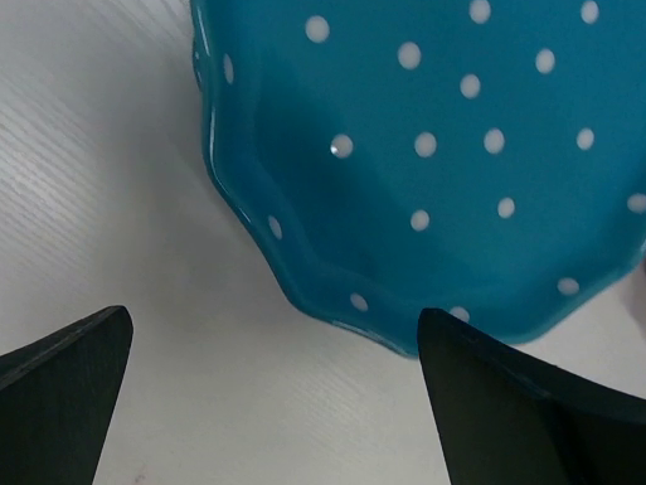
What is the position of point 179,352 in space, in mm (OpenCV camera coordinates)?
(-62, 47, 206)

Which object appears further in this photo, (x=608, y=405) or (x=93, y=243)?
(x=93, y=243)

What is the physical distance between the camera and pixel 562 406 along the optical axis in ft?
0.248

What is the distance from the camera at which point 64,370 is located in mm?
103

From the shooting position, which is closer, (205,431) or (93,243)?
(93,243)

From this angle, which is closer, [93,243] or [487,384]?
[487,384]

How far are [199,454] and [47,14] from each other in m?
0.191

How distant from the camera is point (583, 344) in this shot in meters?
0.270

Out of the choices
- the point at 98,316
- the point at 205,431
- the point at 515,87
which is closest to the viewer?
the point at 98,316

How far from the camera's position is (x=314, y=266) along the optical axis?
0.551ft

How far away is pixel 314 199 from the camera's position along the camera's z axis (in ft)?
0.542

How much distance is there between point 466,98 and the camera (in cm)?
17.4

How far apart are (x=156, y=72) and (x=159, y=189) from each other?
4.2 cm

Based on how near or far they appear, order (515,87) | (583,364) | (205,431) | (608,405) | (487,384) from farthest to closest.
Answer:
1. (583,364)
2. (205,431)
3. (515,87)
4. (487,384)
5. (608,405)

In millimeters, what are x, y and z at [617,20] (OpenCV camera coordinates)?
(105, -79, 185)

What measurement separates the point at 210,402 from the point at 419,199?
0.129m

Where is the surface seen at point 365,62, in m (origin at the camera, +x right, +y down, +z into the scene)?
(0.013, -0.057, 0.159)

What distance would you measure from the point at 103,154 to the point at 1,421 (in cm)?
11.5

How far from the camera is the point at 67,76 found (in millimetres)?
162

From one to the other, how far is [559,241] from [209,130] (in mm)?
145

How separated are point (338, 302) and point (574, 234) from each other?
104 millimetres

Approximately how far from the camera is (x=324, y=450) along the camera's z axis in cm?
24.6

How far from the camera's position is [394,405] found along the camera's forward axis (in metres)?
0.249
